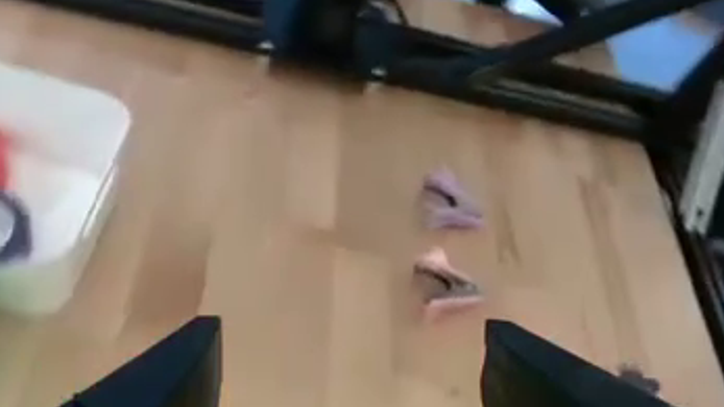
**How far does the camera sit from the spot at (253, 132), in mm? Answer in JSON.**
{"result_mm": 570}

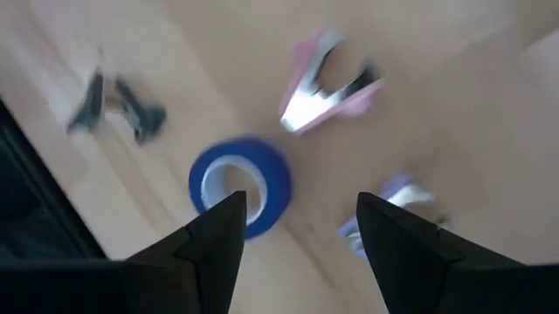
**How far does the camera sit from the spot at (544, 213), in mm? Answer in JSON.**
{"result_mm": 139}

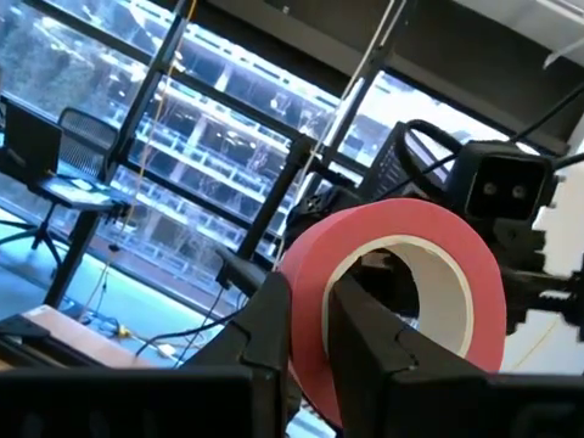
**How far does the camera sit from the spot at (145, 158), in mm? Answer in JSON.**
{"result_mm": 3168}

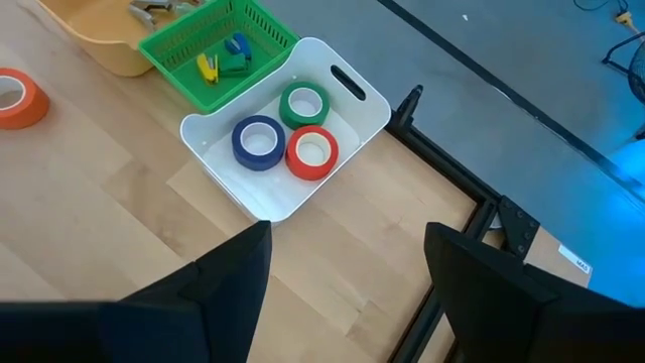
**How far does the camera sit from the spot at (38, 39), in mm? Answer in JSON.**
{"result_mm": 391}

